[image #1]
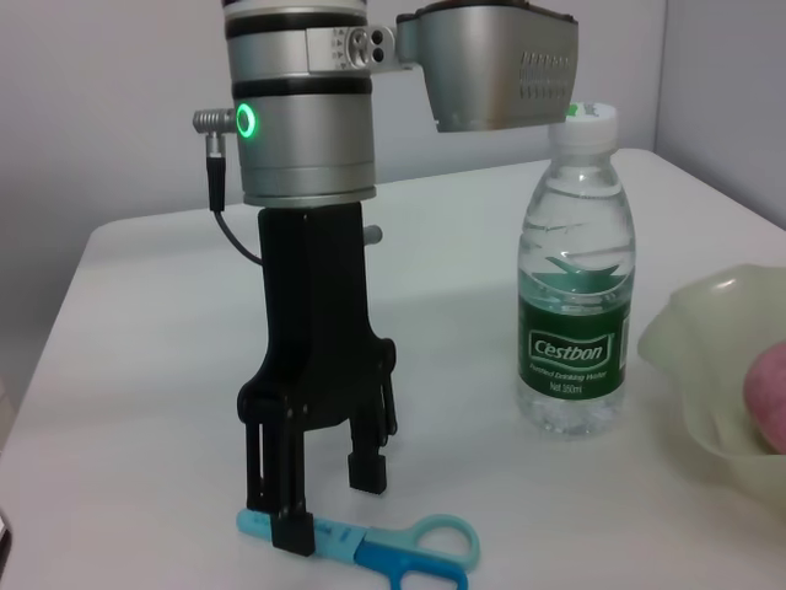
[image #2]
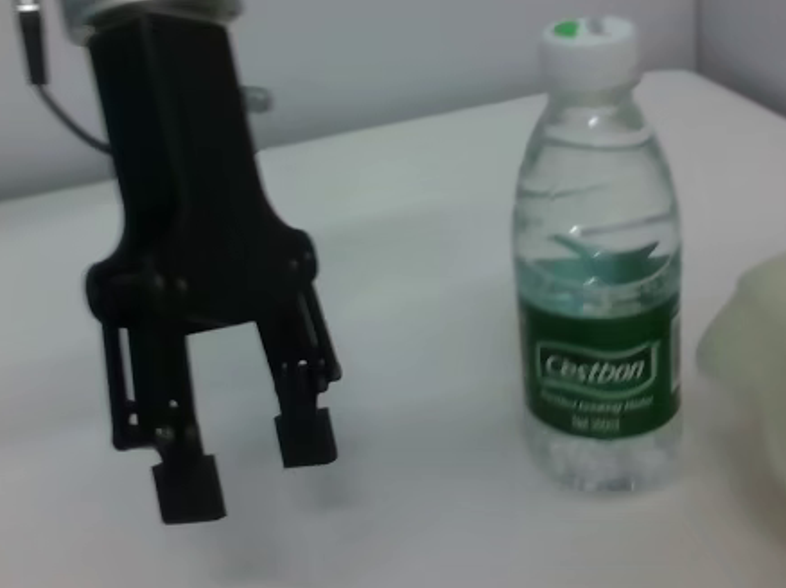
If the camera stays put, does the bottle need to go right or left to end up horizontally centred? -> left
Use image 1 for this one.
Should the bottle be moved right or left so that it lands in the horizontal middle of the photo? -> left
